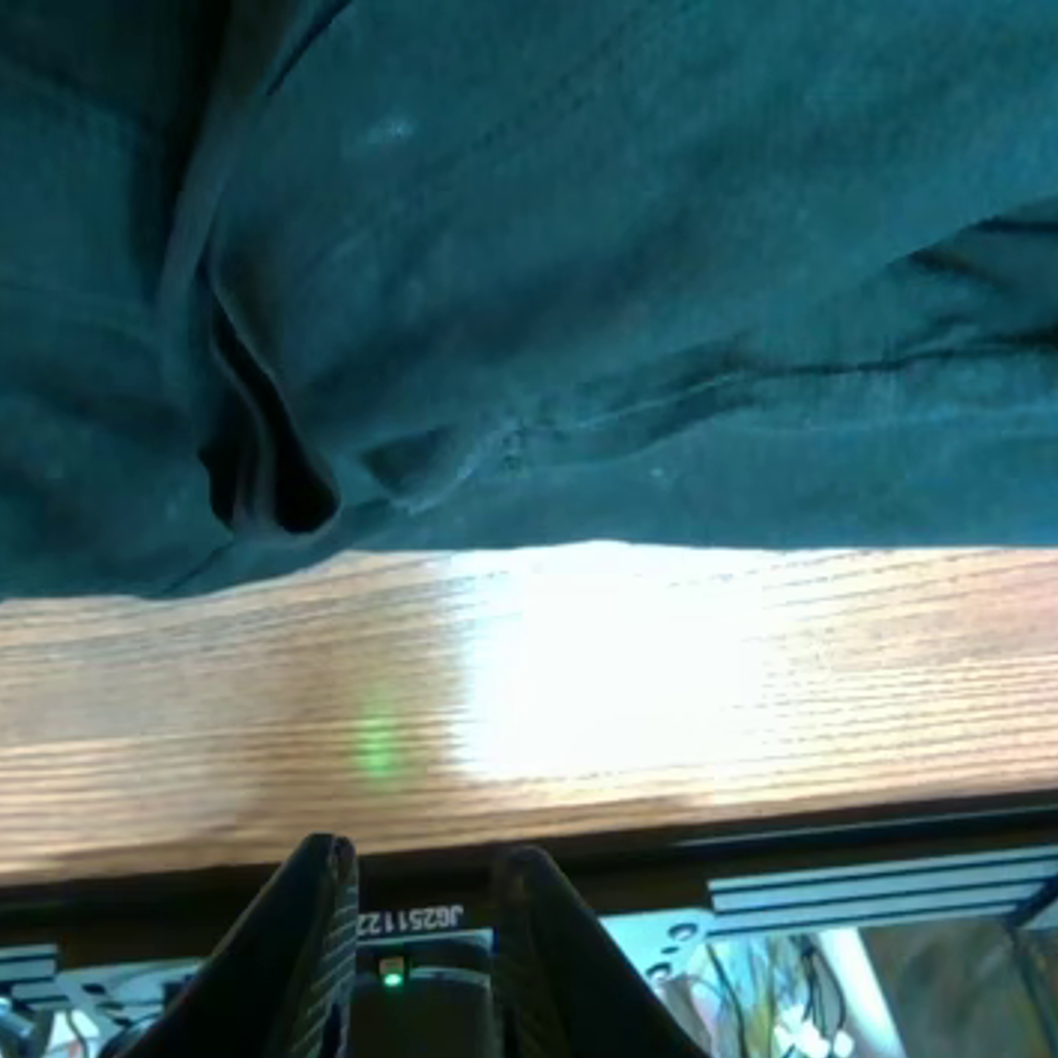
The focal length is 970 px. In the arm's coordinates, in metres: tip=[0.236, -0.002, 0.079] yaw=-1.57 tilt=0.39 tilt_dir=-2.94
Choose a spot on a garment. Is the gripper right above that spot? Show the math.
Garment: pixel (204, 294)
Where the gripper would land: (386, 398)
Offset right in the image ≈ -0.024 m
Offset up in the image ≈ 0.015 m
Image right, in the arm's axes = (cos(yaw), sin(yaw)) = (cos(-1.57), sin(-1.57)) = (0.001, -1.000)
Image up, in the arm's axes = (-sin(yaw), cos(yaw)) = (1.000, 0.001)
Move = offset right × image right + offset up × image up = -0.024 × (0.001, -1.000) + 0.015 × (1.000, 0.001) = (0.015, 0.024) m
New position = tip + move = (0.236, -0.002) + (0.015, 0.024) = (0.251, 0.022) m
Distance to move = √(0.015² + 0.024²) = 0.028 m
Lined up (within 0.02 m)? 0.028 ≥ 0.02, so no
